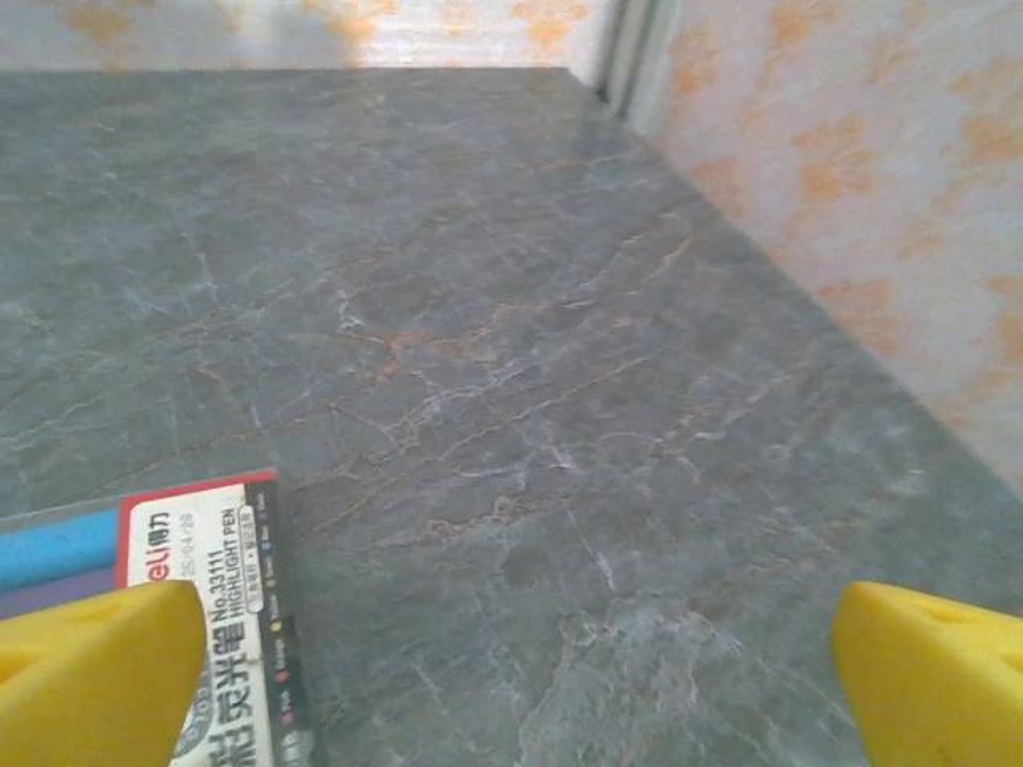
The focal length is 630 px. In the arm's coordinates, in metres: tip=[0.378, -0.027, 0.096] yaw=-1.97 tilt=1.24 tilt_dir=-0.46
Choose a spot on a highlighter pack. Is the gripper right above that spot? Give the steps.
Highlighter pack: pixel (224, 608)
Spot straight below the gripper: (468, 758)
Gap right in the picture: about -0.062 m
Gap up in the picture: about 0.025 m
Picture right, in the arm's axes = (cos(yaw), sin(yaw)) = (cos(-1.97), sin(-1.97)) = (-0.389, -0.921)
Picture up, in the arm's axes = (-sin(yaw), cos(yaw)) = (0.921, -0.389)
Move = gap right * picture right + gap up * picture up = -0.062 * (-0.389, -0.921) + 0.025 * (0.921, -0.389) = (0.047, 0.047) m
New position = tip + move = (0.378, -0.027) + (0.047, 0.047) = (0.425, 0.020) m
Length of the move = sqrt(0.047^2 + 0.047^2) = 0.066 m
Lined up (within 0.02 m)? 0.066 >= 0.02, so no
